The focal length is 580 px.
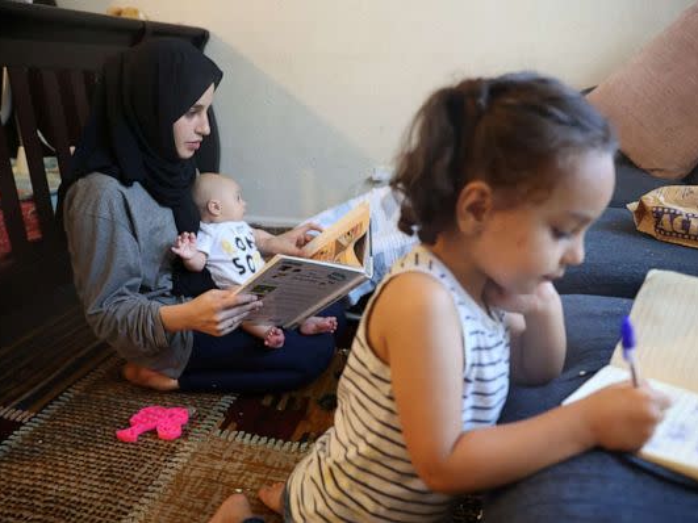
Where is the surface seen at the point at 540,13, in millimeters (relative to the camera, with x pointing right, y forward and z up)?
(700, 2130, 904)

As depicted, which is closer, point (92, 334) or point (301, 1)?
point (92, 334)

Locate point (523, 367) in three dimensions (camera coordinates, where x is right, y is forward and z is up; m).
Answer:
(0.26, 0.86, -0.16)

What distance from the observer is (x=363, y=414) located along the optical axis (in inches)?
28.6

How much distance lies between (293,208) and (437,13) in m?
1.01

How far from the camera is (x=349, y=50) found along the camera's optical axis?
2.35 metres

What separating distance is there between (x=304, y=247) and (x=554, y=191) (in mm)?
943

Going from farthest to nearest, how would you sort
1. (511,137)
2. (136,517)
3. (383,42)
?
(383,42)
(136,517)
(511,137)

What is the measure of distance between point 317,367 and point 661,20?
5.60 feet

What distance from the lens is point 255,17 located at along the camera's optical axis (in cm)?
241

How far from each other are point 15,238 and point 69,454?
31.8 inches

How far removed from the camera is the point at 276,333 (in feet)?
4.71

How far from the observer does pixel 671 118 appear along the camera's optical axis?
179 centimetres

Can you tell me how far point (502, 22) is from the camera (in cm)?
217

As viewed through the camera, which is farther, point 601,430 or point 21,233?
point 21,233

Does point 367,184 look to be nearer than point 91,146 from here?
No

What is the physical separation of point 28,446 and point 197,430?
35cm

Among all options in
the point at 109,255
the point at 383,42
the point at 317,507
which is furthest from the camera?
the point at 383,42

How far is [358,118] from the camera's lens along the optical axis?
244cm

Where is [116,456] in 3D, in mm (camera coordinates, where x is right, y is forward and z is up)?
(-483, 1212, -406)

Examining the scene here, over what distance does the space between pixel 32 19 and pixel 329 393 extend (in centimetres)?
129

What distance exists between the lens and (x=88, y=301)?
4.18ft

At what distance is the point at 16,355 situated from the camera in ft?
5.32
